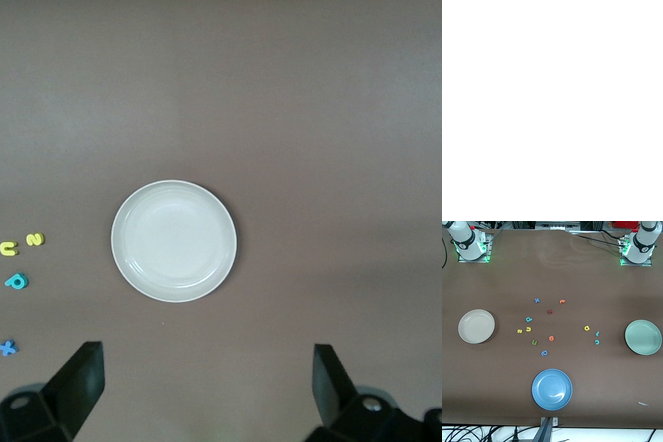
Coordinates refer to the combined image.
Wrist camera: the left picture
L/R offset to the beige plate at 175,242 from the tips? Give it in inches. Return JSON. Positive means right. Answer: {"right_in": -3.3}
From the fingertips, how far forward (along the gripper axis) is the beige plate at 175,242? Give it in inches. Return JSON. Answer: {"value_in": 16.5}
